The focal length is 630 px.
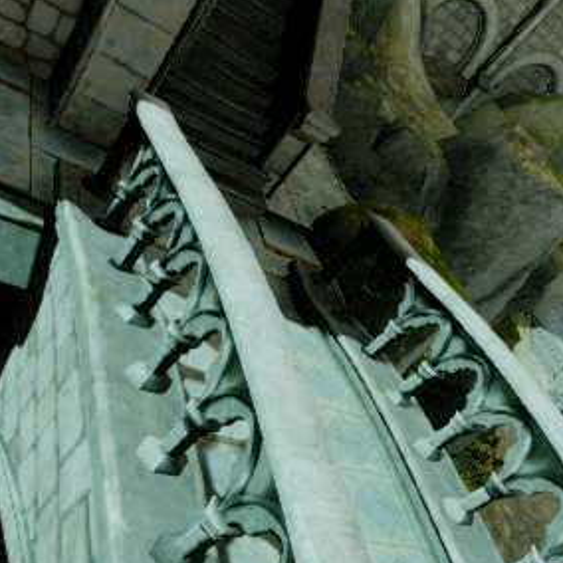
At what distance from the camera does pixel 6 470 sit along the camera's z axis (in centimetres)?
522

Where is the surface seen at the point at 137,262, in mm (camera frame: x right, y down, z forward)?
(-1309, -136, 5642)

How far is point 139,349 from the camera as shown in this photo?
15.0ft

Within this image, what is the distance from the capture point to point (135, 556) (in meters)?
3.25

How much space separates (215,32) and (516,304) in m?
9.96

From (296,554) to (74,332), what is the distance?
3258mm

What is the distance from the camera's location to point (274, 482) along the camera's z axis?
116 inches

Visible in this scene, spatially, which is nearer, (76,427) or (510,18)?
(76,427)

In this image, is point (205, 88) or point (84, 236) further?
point (205, 88)

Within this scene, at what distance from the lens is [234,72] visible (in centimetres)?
895

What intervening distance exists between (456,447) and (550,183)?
822cm

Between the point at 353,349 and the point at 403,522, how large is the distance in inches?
79.1

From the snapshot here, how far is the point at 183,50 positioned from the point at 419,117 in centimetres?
864

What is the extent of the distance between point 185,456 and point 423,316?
351 centimetres

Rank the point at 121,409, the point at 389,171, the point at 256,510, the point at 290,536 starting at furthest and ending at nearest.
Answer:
the point at 389,171 → the point at 121,409 → the point at 256,510 → the point at 290,536

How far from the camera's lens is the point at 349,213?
9.49 meters

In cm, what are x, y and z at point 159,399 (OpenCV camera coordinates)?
(-86, 84, 429)

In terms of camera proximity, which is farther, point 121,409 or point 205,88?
point 205,88

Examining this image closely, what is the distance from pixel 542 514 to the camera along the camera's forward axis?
2243 cm

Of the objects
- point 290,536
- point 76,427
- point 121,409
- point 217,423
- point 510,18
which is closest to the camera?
point 290,536

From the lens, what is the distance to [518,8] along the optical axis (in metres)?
26.7

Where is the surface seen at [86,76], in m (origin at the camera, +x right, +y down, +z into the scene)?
(-2.15, -2.16, 7.03)

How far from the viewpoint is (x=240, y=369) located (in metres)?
3.47
